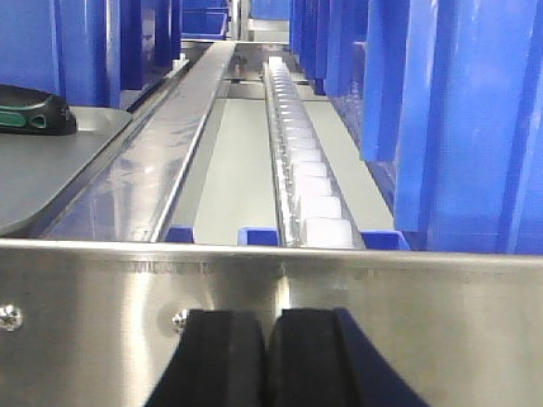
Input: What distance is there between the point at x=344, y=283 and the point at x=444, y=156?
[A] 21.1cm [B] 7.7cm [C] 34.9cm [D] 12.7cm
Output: [B]
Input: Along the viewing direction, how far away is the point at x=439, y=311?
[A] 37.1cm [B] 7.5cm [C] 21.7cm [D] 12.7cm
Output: [C]
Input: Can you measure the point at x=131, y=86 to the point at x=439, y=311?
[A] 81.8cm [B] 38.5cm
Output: [B]
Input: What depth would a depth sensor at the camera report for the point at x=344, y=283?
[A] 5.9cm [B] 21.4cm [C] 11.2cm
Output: [B]
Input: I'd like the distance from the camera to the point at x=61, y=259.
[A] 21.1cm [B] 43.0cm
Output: [A]
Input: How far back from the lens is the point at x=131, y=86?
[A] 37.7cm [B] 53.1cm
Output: [B]
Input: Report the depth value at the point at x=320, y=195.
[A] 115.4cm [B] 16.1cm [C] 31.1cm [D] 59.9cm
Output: [C]
